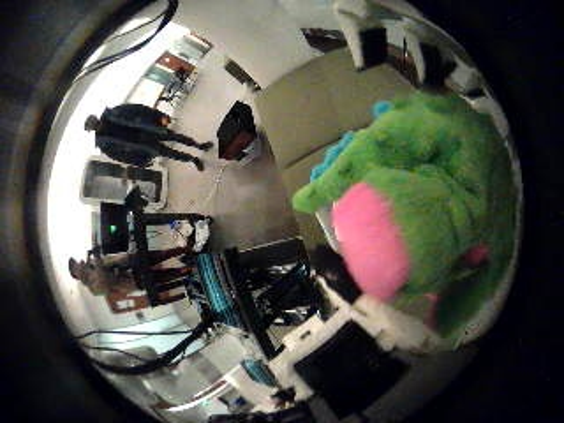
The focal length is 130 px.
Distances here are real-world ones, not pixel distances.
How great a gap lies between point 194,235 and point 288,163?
1193 millimetres

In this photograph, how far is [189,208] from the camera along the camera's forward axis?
1.920 m

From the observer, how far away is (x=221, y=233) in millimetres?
1459

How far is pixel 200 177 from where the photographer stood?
177.7 cm

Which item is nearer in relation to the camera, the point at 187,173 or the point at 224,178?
the point at 224,178

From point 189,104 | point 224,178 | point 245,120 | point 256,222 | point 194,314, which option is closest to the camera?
point 245,120

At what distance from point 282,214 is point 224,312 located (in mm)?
825

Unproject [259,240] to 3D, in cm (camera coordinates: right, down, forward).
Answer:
(-17.3, 29.3, 118.0)

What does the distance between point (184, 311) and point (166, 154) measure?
3.529 metres

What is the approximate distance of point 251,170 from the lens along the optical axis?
1.260 meters

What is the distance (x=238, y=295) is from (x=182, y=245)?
129.3cm

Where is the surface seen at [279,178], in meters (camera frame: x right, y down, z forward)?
(0.003, -0.249, 1.101)

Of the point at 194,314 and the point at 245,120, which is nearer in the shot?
the point at 245,120

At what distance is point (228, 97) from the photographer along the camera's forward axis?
5.226ft

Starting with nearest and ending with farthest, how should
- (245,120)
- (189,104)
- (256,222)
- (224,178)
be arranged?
1. (245,120)
2. (256,222)
3. (224,178)
4. (189,104)

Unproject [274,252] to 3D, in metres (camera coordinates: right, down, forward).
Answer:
(-0.027, 0.240, 0.693)

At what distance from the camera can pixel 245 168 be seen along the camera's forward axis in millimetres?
1297

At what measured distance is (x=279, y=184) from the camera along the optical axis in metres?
1.099

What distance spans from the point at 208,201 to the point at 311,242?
1.545 m

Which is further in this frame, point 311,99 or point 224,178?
point 224,178

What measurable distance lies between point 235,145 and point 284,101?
54.8 cm

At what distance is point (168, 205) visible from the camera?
8.499 feet

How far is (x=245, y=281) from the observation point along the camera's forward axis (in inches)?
13.05
